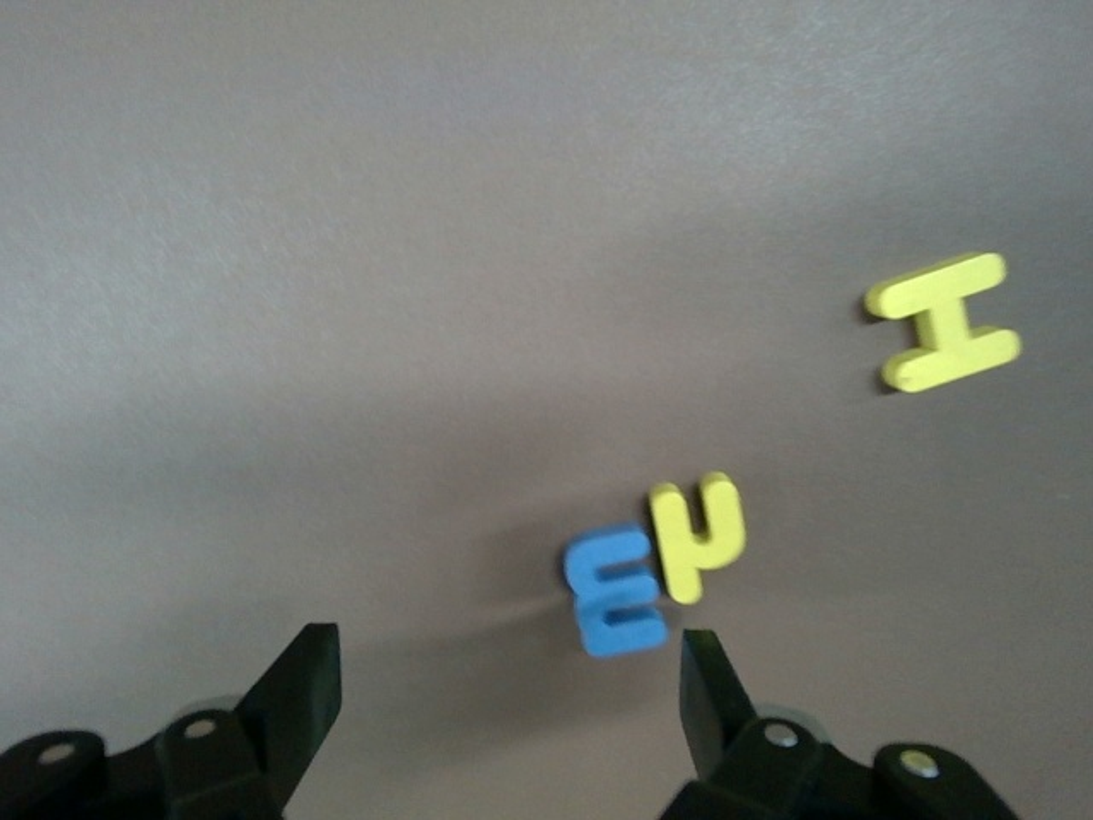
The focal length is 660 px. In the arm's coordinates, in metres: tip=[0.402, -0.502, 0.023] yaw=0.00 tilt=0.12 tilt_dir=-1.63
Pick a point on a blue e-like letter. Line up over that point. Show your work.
Blue e-like letter: at (617, 590)
Spot straight below the gripper: (517, 607)
Gap right in the image ≈ 0.028 m
Gap up in the image ≈ 0.008 m
Image right, in the arm's axes = (cos(yaw), sin(yaw)) = (cos(0.00), sin(0.00)) = (1.000, 0.000)
Image up, in the arm's axes = (-sin(yaw), cos(yaw)) = (0.000, 1.000)
Move = gap right * image right + gap up * image up = 0.028 * (1.000, 0.000) + 0.008 * (0.000, 1.000) = (0.028, 0.008) m
Target = tip + move = (0.402, -0.502) + (0.028, 0.008) = (0.430, -0.494) m
Distance to move = sqrt(0.028^2 + 0.008^2) = 0.029 m
Lined up before moving (within 0.02 m)? 0.029 >= 0.02, so no
